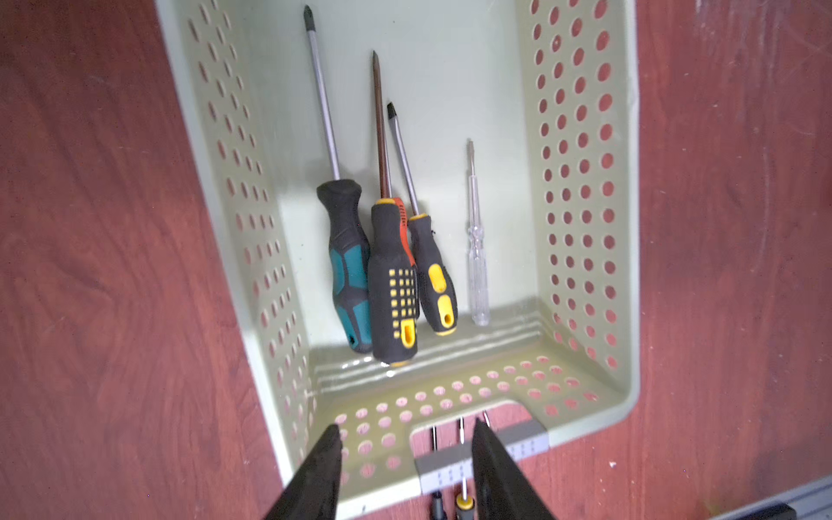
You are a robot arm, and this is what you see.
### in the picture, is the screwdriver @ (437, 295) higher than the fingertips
yes

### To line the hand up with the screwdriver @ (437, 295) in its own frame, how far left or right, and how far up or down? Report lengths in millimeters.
19 to the right, 26 down

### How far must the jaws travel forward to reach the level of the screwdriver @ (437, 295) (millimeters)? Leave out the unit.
116

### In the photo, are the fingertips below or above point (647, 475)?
above

